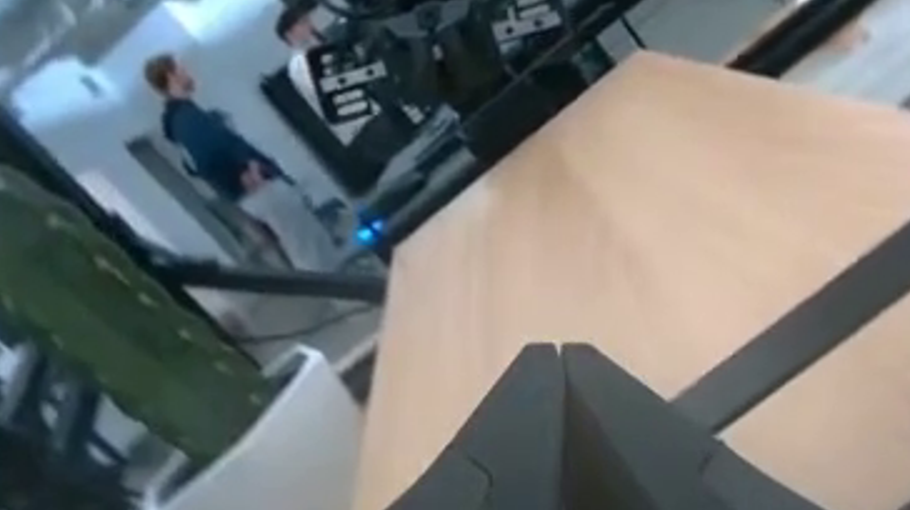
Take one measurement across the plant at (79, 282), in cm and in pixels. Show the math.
True span ≈ 6.8 cm
Edge pixels: (32, 342), (113, 241)
Span in the image = sqrt((113 - 32)^2 + (342 - 241)^2) = 129 px
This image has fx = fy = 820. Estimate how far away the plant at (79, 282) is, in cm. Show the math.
Distance = focal length * true span / span in the image = 820 * 6.8 / 129 = 43.2 cm
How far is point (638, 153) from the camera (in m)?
0.34
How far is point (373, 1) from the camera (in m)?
0.61
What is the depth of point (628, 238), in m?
0.27
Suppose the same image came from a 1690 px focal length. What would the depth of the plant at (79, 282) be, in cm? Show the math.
Distance = focal length * true span / span in the image = 1690 * 6.8 / 129 = 89.1 cm
